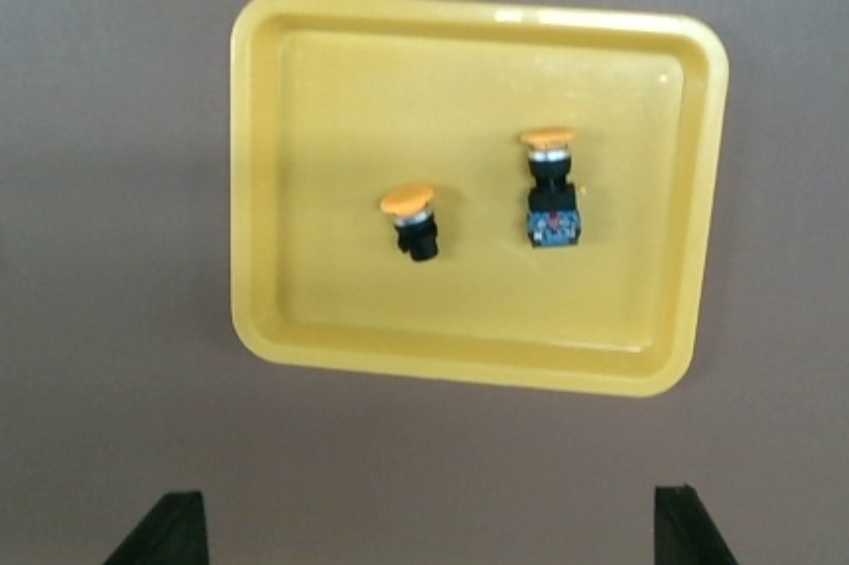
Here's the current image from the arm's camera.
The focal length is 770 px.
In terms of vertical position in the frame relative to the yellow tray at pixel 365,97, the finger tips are further down.
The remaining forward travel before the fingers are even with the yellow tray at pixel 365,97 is 0.395 meters.
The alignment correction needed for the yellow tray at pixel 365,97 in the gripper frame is 0.068 meters to the left and 0.105 meters up.
